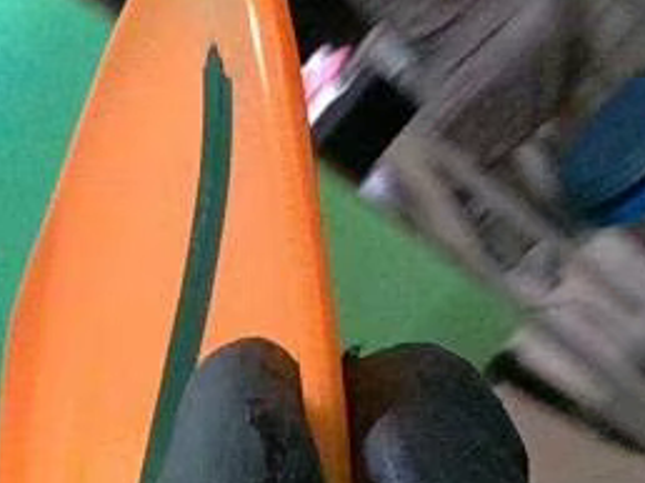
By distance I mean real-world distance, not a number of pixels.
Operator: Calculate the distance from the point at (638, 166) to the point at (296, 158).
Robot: 44.6 in
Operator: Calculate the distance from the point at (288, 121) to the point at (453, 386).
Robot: 1.1 in
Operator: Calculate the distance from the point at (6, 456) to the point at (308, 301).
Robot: 8.4 in
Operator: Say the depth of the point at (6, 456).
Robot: 10.7 in
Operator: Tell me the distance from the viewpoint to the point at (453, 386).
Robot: 3.2 in
